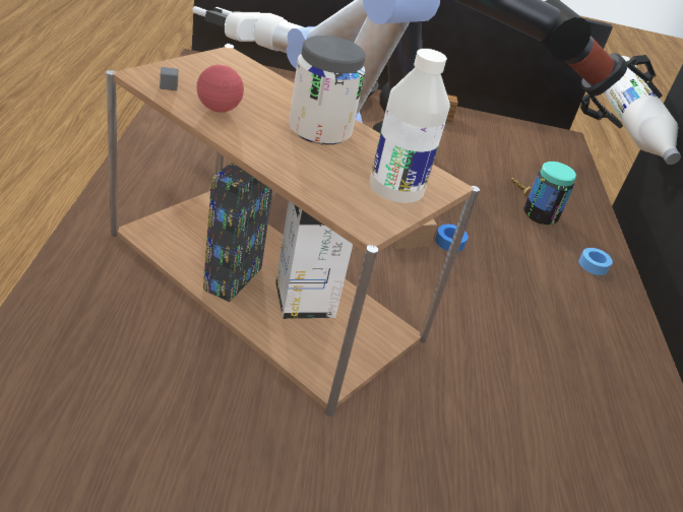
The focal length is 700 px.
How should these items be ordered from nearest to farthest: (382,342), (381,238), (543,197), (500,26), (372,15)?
(381,238) → (372,15) → (382,342) → (543,197) → (500,26)

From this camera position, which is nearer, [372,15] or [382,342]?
[372,15]

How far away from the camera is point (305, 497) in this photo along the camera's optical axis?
0.75 m

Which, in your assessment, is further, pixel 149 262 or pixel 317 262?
pixel 149 262

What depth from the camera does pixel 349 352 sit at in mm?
777

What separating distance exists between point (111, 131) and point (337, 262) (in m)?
0.34

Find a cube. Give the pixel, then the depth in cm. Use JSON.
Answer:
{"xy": [169, 78], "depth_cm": 86.4}

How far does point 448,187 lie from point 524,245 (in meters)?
0.44

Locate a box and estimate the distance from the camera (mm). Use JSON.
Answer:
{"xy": [235, 231], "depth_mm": 880}

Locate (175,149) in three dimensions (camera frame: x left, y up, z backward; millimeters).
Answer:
(291, 186, -1244)

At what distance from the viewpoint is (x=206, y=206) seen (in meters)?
1.11

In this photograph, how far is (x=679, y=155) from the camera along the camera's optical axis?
1.39 m

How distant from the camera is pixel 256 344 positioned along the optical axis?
0.90 meters

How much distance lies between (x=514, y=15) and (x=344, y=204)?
69.5 centimetres

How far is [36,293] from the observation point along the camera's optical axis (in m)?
0.92

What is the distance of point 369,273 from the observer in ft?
2.32

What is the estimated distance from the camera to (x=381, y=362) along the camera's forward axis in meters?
0.92

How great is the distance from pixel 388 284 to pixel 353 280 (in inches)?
2.14

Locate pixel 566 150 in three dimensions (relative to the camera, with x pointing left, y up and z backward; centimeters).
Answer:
(-49.2, 23.0, -152.4)
